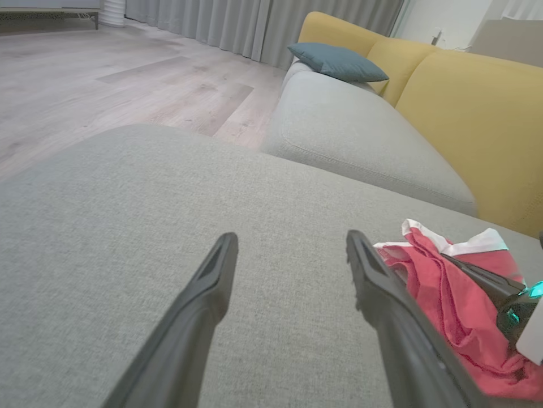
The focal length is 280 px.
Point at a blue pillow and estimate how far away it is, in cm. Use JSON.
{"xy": [338, 63], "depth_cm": 153.2}
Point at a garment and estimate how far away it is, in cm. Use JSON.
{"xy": [448, 306], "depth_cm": 22.3}
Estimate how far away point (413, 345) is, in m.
0.061
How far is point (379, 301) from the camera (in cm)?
7.7
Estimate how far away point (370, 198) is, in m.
0.411
